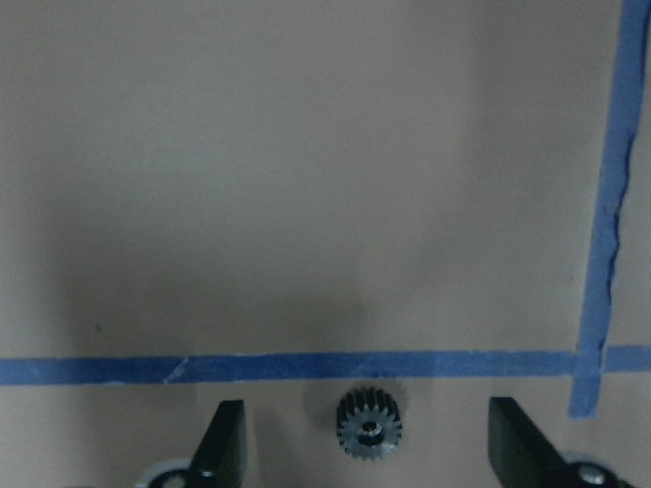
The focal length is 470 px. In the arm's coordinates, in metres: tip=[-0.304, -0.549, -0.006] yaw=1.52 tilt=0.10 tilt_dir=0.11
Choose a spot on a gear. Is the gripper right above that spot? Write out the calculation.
Gear: pixel (369, 424)
Where the gripper would land: (364, 414)
Gap right in the image ≈ 0.001 m
Gap up in the image ≈ -0.002 m
Image right, in the arm's axes = (cos(yaw), sin(yaw)) = (cos(1.52), sin(1.52)) = (0.051, 0.999)
Image up, in the arm's axes = (-sin(yaw), cos(yaw)) = (-0.999, 0.051)
Move = gap right × image right + gap up × image up = 0.001 × (0.051, 0.999) + (-0.002) × (-0.999, 0.051) = (0.002, 0.001) m
Goal = tip + move = (-0.304, -0.549) + (0.002, 0.001) = (-0.302, -0.548) m
Length of the move = √(0.002² + 0.001²) = 0.002 m
Lined up (within 0.02 m)? 0.002 < 0.02, so yes
